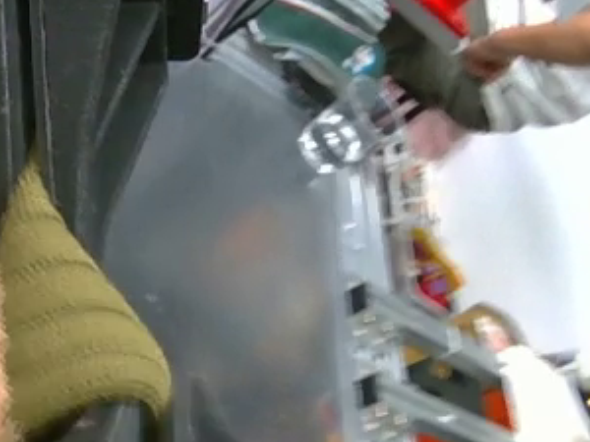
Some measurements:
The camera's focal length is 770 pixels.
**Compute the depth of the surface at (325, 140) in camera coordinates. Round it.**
around 36 inches

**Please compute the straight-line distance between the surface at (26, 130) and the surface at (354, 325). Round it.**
around 28 inches

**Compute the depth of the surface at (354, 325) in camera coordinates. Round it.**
around 33 inches

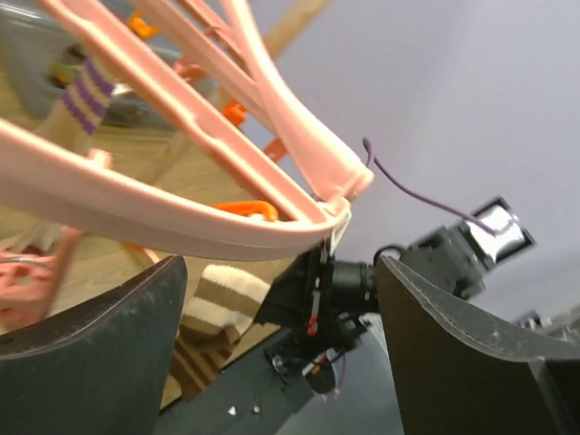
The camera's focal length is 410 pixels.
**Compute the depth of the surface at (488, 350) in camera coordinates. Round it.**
around 3 inches

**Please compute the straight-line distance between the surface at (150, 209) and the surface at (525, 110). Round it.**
around 37 inches

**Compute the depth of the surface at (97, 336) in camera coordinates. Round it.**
around 3 inches

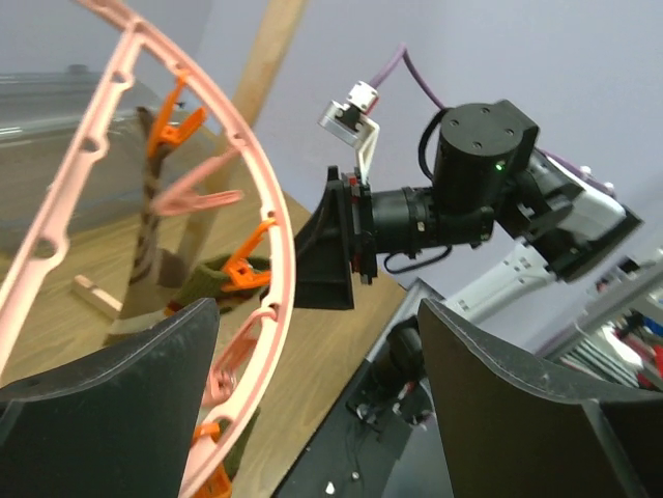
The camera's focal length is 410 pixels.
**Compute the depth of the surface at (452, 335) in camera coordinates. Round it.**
around 4 inches

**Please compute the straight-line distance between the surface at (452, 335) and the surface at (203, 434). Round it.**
around 5 inches

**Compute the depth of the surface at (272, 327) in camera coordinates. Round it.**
around 9 inches

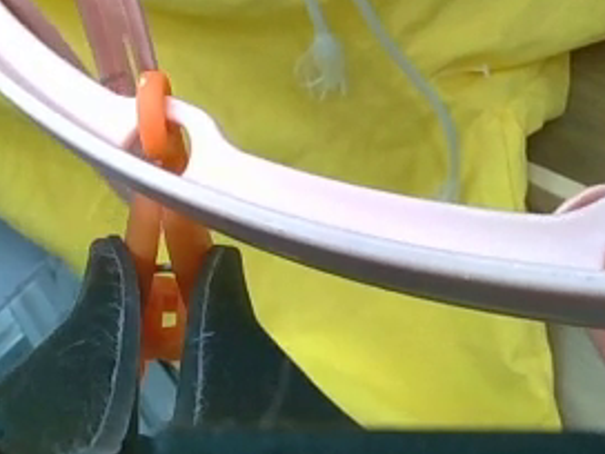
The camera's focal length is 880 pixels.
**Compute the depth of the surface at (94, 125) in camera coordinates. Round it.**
around 5 inches

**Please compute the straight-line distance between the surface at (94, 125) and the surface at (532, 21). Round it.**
around 15 inches

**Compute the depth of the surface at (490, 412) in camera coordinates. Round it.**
around 18 inches

